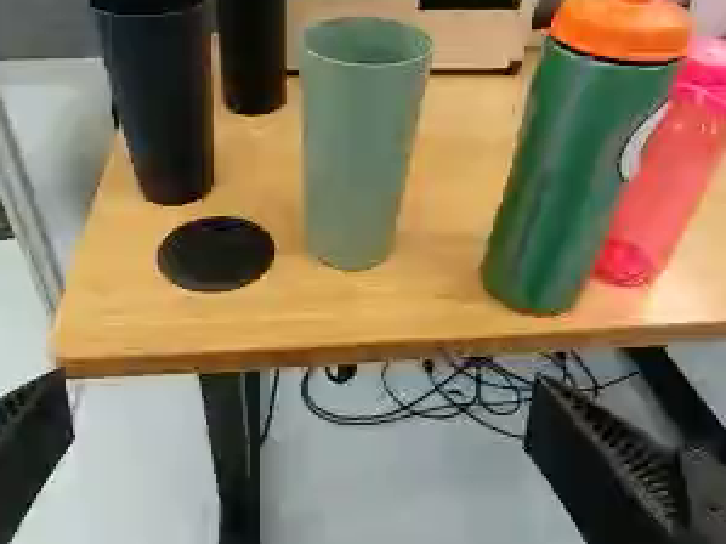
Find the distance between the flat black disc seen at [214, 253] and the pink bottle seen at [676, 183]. 32.9 cm
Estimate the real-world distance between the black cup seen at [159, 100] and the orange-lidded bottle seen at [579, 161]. 29.7 cm
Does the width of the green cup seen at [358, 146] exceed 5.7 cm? yes
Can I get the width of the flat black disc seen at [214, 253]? 9.2 cm
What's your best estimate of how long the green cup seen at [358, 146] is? 18.1 cm
